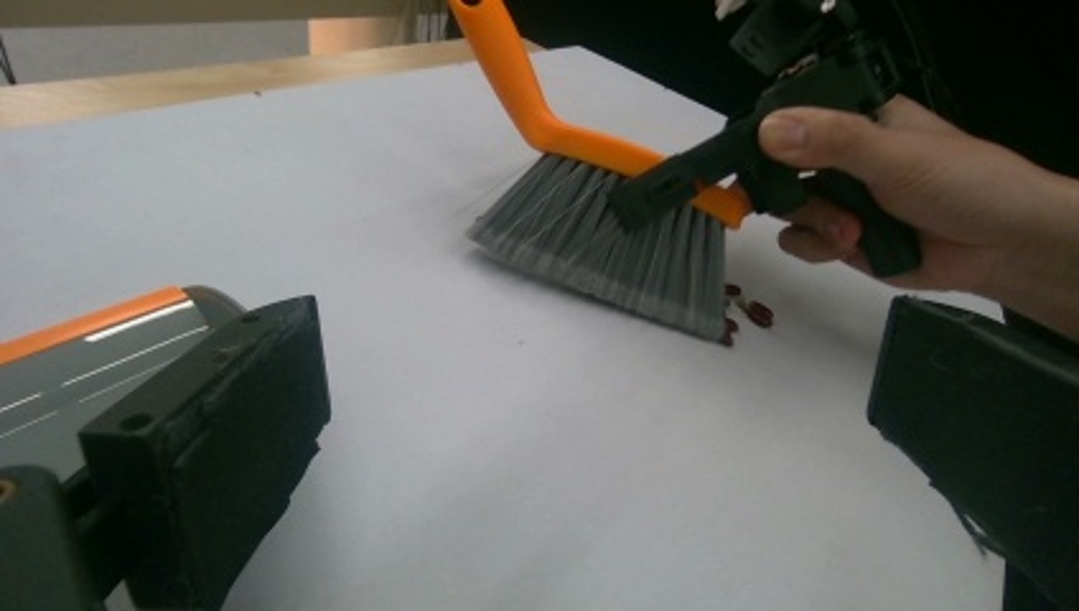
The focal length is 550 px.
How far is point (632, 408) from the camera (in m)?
0.245
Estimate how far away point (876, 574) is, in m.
0.207
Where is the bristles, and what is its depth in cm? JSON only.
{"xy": [599, 243], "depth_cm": 28.6}
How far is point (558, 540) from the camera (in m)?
0.192
